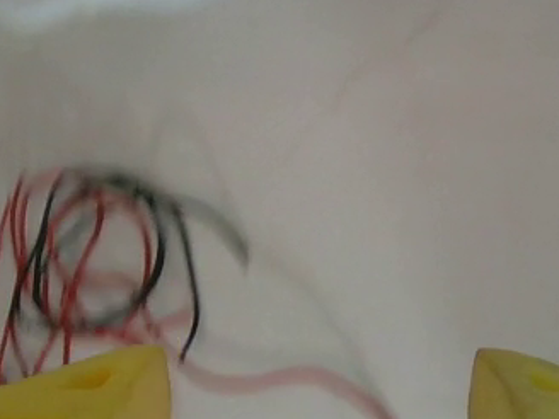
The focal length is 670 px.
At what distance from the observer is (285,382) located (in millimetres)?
346

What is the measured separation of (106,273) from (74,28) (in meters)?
0.164

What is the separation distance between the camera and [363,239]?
33.0 cm

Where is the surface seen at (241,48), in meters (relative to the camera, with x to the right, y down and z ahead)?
(-0.022, -0.091, 0.373)

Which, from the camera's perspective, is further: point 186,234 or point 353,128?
point 186,234

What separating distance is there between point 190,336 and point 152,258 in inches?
2.00

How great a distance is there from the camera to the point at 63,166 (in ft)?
1.420

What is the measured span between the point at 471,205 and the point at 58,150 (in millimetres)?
268

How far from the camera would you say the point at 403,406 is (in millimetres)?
315

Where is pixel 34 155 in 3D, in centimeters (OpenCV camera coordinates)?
(-16.1, -3.6, 44.7)

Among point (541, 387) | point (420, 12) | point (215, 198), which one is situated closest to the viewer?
point (541, 387)

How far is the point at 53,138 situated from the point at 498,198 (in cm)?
28.7

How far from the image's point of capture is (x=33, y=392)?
8.0 centimetres

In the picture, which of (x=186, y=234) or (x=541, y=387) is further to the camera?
(x=186, y=234)

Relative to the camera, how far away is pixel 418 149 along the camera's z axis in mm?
319

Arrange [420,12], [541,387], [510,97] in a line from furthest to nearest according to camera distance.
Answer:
[420,12]
[510,97]
[541,387]

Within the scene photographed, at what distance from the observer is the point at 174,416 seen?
1.238 ft

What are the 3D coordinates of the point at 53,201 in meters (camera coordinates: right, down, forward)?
(-0.143, -0.006, 0.434)

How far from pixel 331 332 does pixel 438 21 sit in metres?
0.161

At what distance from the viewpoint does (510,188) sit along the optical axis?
0.972 ft

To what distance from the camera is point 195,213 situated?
1.249 feet

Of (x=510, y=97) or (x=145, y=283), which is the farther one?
(x=145, y=283)

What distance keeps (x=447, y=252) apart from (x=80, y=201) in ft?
0.759
